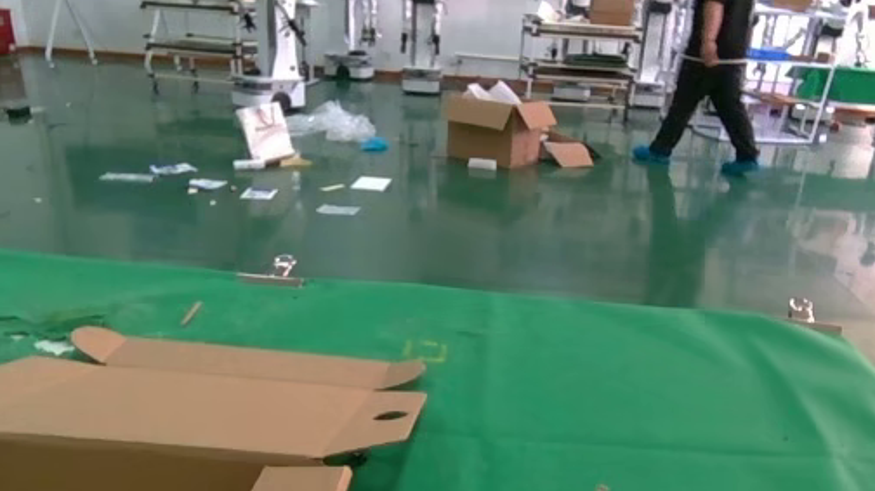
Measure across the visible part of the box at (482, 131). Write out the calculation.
True span: about 58.0 cm
Opposite edges: (449, 128), (541, 137)
Span in pixels = sqrt((541 - 449)^2 + (137 - 128)^2) = 92 px
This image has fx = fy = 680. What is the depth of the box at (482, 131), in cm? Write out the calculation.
Depth = focal length * true span / span in pixels = 680 * 58.0 / 92 = 428.7 cm
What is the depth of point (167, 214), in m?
3.18
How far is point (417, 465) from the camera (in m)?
0.48
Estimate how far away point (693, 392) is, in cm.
59.9
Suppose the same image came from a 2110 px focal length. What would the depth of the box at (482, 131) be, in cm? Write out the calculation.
Depth = focal length * true span / span in pixels = 2110 * 58.0 / 92 = 1330.2 cm
